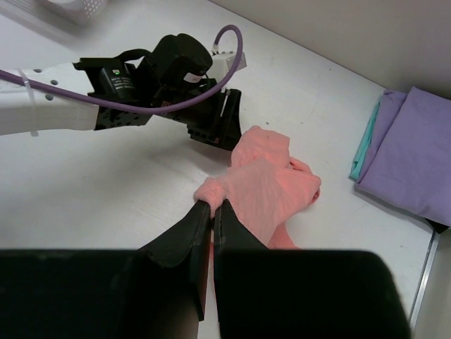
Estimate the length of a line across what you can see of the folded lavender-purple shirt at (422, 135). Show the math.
Real size ≈ 23.3 cm
Endpoints: (401, 208), (435, 95)
Size in pixels = √((435 − 401)² + (208 − 95)²) = 118 px
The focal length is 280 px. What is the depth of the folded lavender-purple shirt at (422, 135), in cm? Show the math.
Depth = focal length × real size ÷ size in pixels = 280 × 23.3 ÷ 118 = 55.3 cm
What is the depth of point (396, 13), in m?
0.476
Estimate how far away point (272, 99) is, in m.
0.598
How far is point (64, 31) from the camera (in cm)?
60.5
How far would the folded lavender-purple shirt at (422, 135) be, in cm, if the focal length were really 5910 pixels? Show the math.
Depth = focal length × real size ÷ size in pixels = 5910 × 23.3 ÷ 118 = 1167.0 cm
